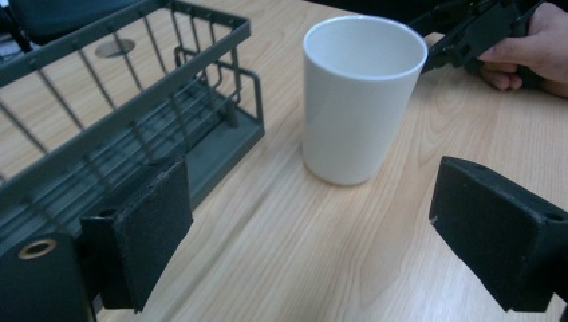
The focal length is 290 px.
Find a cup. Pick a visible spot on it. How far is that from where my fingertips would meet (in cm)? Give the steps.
Where the fingertips would meet: pixel (308, 180), depth ≈ 11.4 cm
Cup: pixel (366, 52), depth ≈ 20.5 cm
Forward = object depth − fingertip depth = 20.5 − 11.4 = 9.1 cm
Right of the fingertips ≈ 4.8 cm
Down from the fingertips ≈ -8.4 cm
Total distance = √(forward² + right² + down²) = √(9.1² + 4.8² + (-8.4)²) = 13.3 cm
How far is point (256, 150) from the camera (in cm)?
25.6
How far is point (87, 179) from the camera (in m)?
0.23
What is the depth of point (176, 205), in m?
0.09
